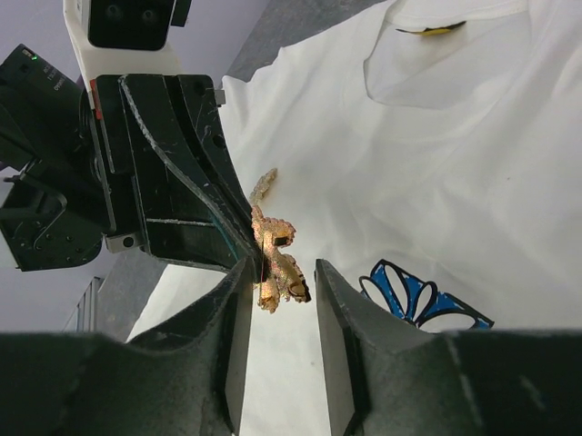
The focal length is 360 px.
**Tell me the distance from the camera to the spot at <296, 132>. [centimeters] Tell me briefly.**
Estimated at 36.6 cm.

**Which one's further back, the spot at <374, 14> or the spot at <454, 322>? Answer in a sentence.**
The spot at <374, 14> is the more distant one.

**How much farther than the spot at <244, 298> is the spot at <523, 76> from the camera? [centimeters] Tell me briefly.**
Around 5.6 cm, I think.

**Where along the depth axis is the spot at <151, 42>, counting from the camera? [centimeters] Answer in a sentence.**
It's roughly 20.0 cm from the lens.

